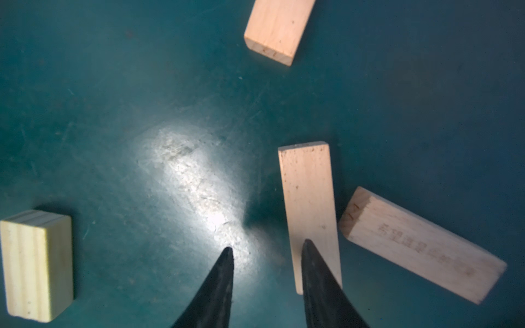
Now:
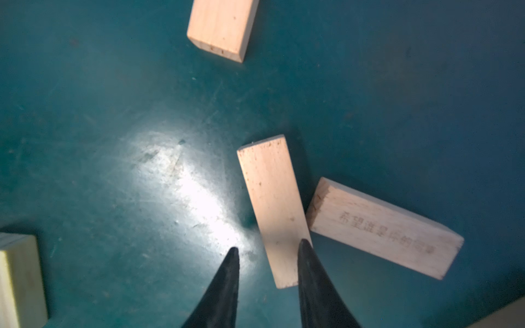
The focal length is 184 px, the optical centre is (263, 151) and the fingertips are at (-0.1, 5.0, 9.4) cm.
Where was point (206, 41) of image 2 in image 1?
[262, 43]
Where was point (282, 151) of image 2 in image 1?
[323, 157]
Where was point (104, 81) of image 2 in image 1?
[153, 73]
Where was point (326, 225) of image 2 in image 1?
[363, 236]
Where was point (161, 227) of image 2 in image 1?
[192, 221]
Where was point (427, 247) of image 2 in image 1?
[466, 269]
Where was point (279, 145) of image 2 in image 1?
[322, 151]
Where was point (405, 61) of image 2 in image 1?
[455, 76]
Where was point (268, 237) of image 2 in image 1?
[296, 242]
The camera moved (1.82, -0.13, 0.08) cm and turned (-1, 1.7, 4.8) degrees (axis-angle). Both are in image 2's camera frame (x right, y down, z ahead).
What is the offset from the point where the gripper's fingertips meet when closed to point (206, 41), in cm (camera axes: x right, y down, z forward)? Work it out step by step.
Match in image 1: (262, 43)
Lens distortion: small
Without the rotation = (262, 43) rotated by (1, -1.7, -4.8) degrees = (247, 39)
Disparity in x = 247 - 206 = 41 px
Pixels from centre = 247 - 263 = -16 px
Depth = (focal length * move right - pixels from centre * move ahead) / disparity = (184 * 1.82 - (-16) * 0.08) / 41 = (334.88 - (-1.28)) / 41 = 336.16 / 41 = 8.2 cm
Right of the camera ~ -2.6 cm
Down from the camera ~ -4.5 cm
Offset = (right, down, depth) - fingertips = (-2.6, -4.5, 8.2) - (-0.1, 5.0, 9.4) = (-2.5, -9.5, -1.2) cm
Between the fingers? no
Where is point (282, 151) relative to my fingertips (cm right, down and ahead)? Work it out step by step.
Match in image 1: (323, 157)
Lens distortion: small
Without the rotation = (323, 157) rotated by (1, -1.7, -4.8) degrees = (317, 149)
Disparity in x = 317 - 282 = 35 px
Pixels from centre = 317 - 263 = 54 px
Depth = (focal length * move right - pixels from centre * move ahead) / disparity = (184 * 1.82 - 54 * 0.08) / 35 = (334.88 - 4.32) / 35 = 330.56 / 35 = 9.4 cm
Right of the camera = (x - centre x) * depth / focal length = (282 - 263) * 9.4 / 184 = 1.0 cm
Down from the camera = (y - centre y) * depth / focal length = (151 - 151) * 9.4 / 184 = 0.0 cm
Offset = (right, down, depth) - fingertips = (1.0, 0.0, 9.4) - (-0.1, 5.0, 9.4) = (1.1, -5.0, 0.0) cm
Between the fingers? no
